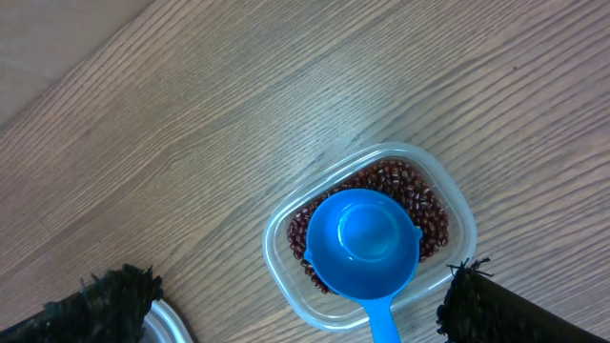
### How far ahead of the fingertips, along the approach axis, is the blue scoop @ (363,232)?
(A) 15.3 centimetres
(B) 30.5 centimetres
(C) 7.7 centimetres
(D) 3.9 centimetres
(A) 15.3 centimetres

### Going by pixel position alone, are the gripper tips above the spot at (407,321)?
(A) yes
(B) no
(A) yes

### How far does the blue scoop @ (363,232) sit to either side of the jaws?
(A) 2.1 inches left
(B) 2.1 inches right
(B) 2.1 inches right

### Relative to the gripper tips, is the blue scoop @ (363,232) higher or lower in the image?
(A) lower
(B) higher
(B) higher

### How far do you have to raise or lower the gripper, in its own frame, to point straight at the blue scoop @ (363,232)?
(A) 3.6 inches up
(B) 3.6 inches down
(B) 3.6 inches down

